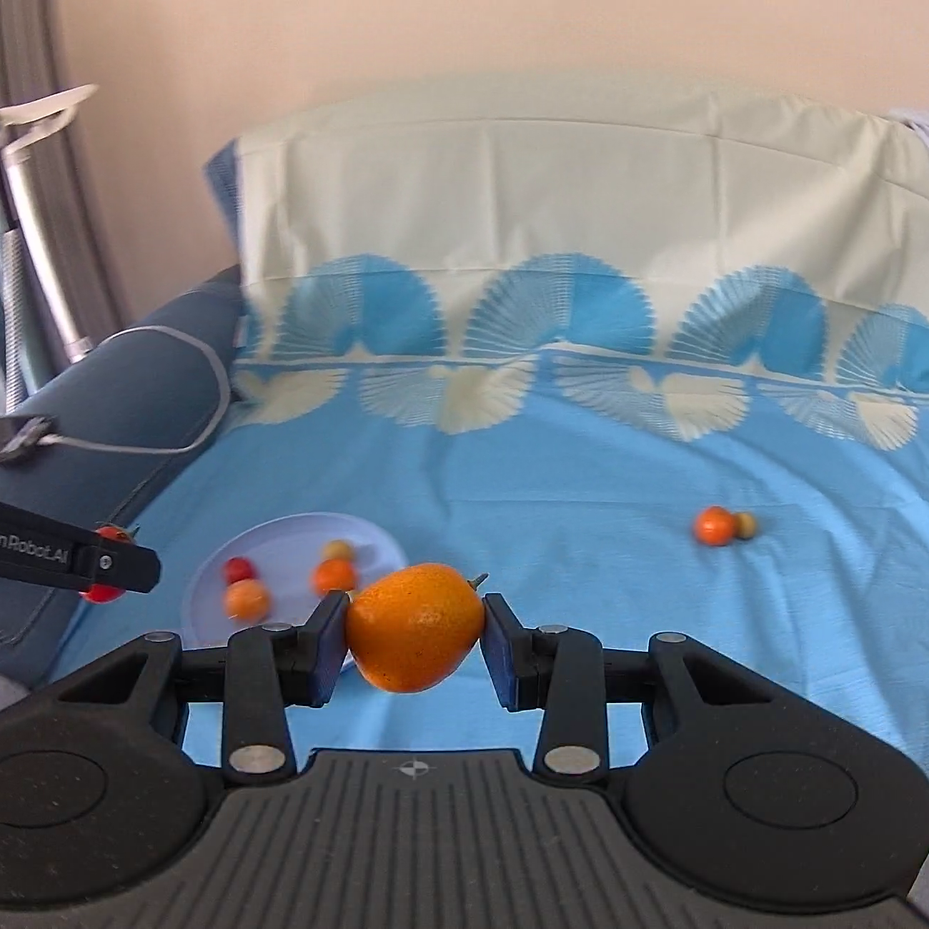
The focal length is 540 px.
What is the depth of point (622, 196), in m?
0.600
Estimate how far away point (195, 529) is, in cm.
54.5
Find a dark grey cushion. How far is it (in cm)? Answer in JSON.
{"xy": [145, 388], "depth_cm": 59.1}
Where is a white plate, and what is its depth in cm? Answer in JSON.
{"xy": [284, 549], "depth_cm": 49.4}
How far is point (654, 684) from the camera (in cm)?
8.1
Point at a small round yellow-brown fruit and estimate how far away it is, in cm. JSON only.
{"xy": [744, 520], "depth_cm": 42.7}
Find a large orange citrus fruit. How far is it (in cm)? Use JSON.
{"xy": [411, 627], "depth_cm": 11.7}
